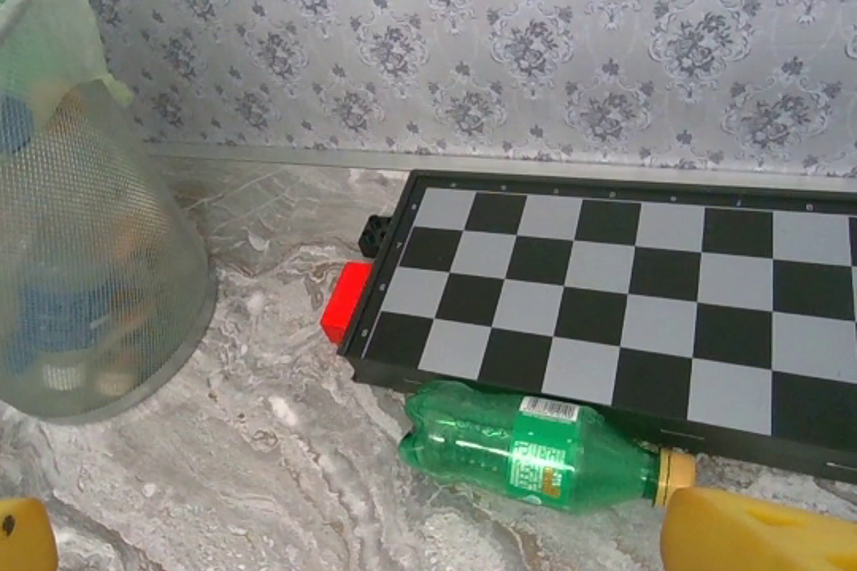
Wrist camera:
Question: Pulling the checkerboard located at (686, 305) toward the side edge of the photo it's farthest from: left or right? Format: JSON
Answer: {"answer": "left"}

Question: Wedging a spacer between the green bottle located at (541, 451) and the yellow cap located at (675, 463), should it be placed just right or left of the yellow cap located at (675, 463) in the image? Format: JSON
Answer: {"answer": "left"}

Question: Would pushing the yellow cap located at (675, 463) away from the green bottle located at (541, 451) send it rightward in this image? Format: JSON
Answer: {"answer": "yes"}

